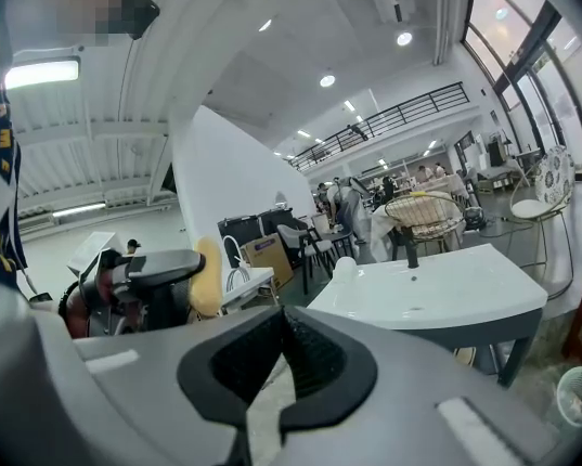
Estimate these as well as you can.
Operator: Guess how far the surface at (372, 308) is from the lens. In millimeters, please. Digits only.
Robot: 483
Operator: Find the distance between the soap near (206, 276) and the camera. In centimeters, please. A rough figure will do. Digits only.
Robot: 16
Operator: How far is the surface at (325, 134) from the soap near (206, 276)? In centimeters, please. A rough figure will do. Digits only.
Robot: 755
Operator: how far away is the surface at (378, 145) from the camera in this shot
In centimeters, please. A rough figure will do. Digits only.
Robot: 465
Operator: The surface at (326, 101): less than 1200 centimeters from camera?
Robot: Yes
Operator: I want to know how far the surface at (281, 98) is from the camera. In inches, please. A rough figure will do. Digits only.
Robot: 187
